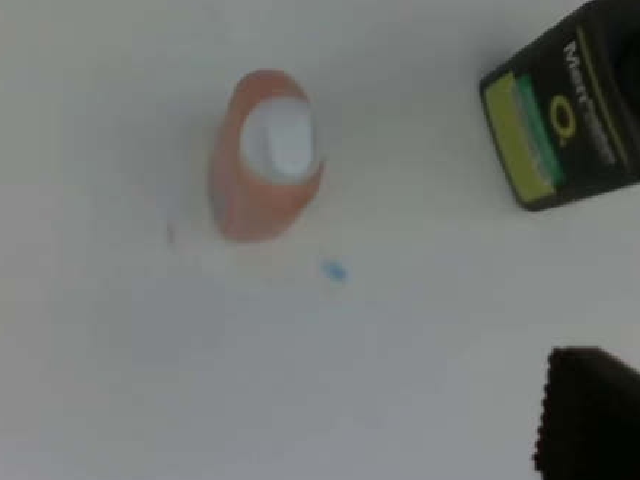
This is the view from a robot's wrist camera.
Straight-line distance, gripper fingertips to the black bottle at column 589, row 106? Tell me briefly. About 9.1 in straight-line.
